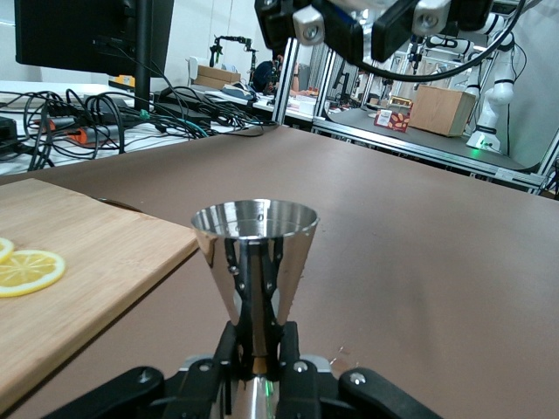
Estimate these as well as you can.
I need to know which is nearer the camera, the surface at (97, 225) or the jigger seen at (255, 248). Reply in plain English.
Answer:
The jigger seen at (255, 248) is closer.
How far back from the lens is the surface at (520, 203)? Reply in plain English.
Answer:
Close to 98.3 cm.
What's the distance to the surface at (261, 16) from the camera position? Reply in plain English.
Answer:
Approximately 33.3 cm.
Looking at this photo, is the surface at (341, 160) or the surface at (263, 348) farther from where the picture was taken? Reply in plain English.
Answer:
It would be the surface at (341, 160).
